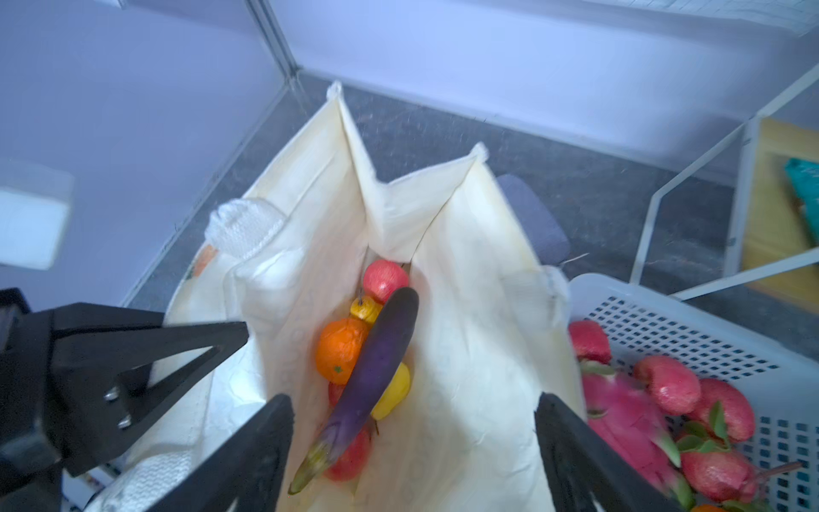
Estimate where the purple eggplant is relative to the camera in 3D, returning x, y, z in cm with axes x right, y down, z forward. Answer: [-3.6, 11.0, 30.3]
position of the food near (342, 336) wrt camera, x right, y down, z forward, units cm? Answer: [-7.9, 9.4, 32.1]
